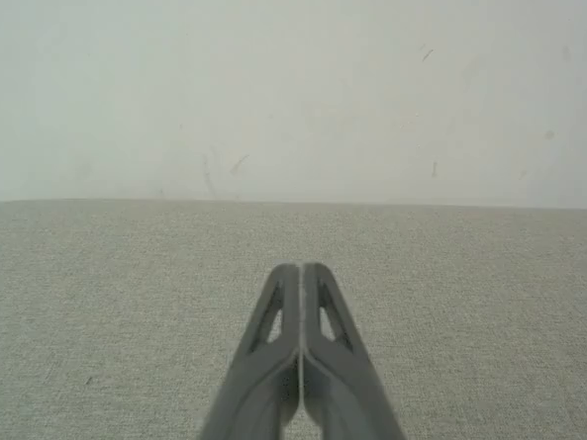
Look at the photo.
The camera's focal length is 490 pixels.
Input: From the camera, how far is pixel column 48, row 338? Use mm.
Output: approximately 280 millimetres
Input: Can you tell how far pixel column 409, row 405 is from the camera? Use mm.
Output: approximately 228 millimetres
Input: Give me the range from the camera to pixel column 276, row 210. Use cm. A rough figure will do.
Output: approximately 45 centimetres
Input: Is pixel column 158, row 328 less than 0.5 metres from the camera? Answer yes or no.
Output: yes
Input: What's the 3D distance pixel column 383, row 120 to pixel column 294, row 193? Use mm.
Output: approximately 136 millimetres
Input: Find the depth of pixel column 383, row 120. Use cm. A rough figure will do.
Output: approximately 54 centimetres
